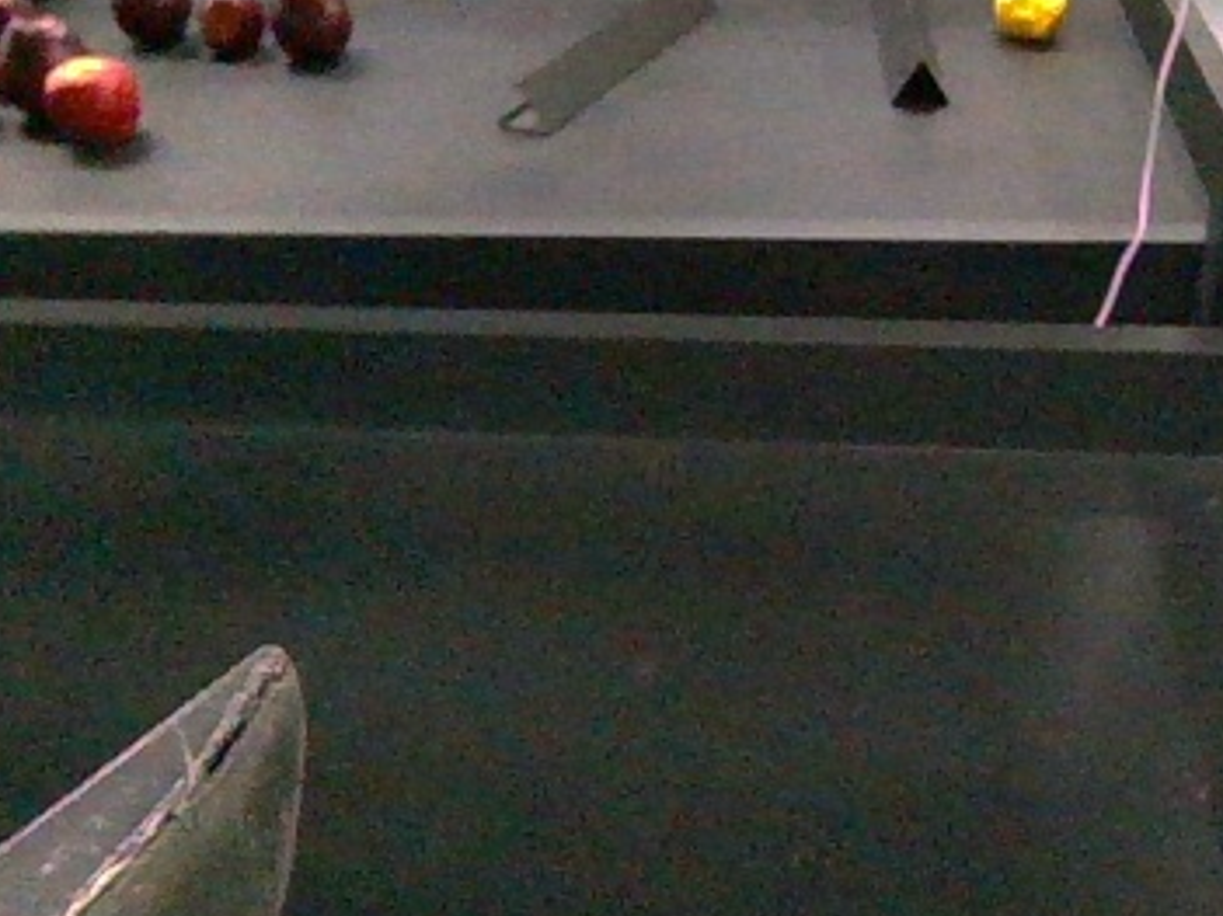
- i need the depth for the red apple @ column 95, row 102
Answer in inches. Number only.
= 45.2
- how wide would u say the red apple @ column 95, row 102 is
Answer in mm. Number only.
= 78
